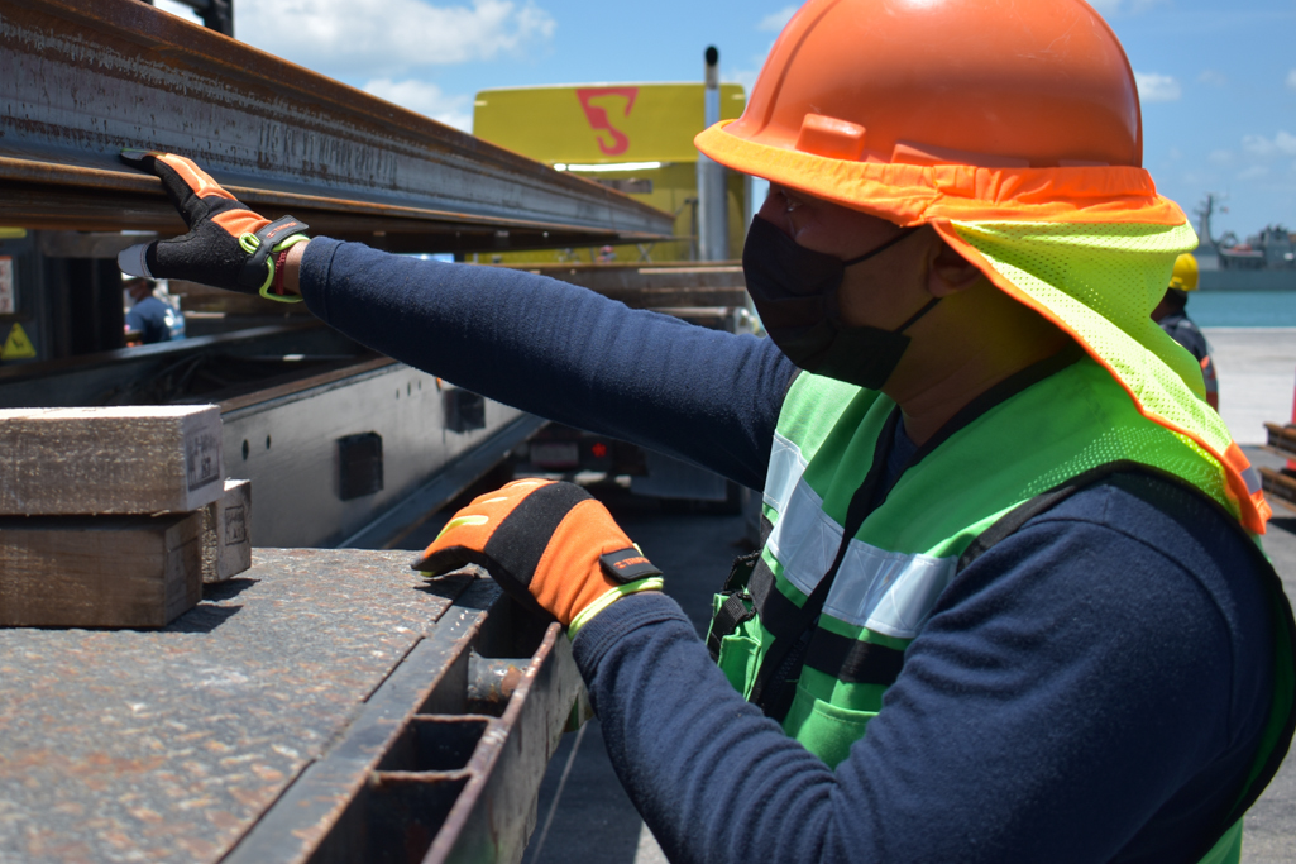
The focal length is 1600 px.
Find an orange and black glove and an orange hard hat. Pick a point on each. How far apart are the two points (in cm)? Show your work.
Orange and black glove: pixel (546, 549), depth ≈ 108.6 cm
Orange hard hat: pixel (948, 99), depth ≈ 95.4 cm
Difference across the image ≈ 37.5 cm
Depth difference = 108.6 − 95.4 = 13.2 cm
Straight-line distance = √(difference across the image² + depth difference²) = √(37.5² + 13.2²) = 39.8 cm
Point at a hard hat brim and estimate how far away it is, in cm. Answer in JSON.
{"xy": [950, 187], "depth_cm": 93.9}
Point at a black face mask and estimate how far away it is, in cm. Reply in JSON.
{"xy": [816, 309], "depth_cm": 100.5}
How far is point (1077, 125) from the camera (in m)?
0.948
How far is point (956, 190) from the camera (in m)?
0.940
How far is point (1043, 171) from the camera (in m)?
0.939
